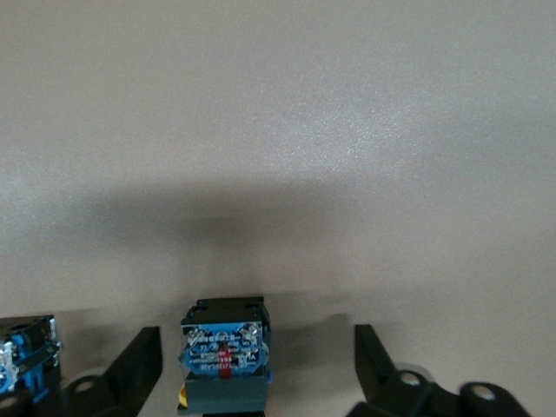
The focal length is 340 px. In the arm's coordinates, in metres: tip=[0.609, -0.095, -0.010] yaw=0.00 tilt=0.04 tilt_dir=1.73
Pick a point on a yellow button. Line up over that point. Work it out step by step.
Yellow button: pixel (223, 352)
Where the gripper would land: (257, 332)
Gap right in the image ≈ -0.013 m
Gap up in the image ≈ 0.004 m
Image right, in the arm's axes = (cos(yaw), sin(yaw)) = (cos(0.00), sin(0.00)) = (1.000, 0.000)
Image up, in the arm's axes = (-sin(yaw), cos(yaw)) = (0.000, 1.000)
Move = gap right × image right + gap up × image up = -0.013 × (1.000, 0.000) + 0.004 × (0.000, 1.000) = (-0.013, 0.004) m
Goal = tip + move = (0.609, -0.095) + (-0.013, 0.004) = (0.596, -0.091) m
Distance to move = √((-0.013)² + 0.004²) = 0.014 m
Lined up already (within 0.02 m)? 0.014 < 0.02, so yes
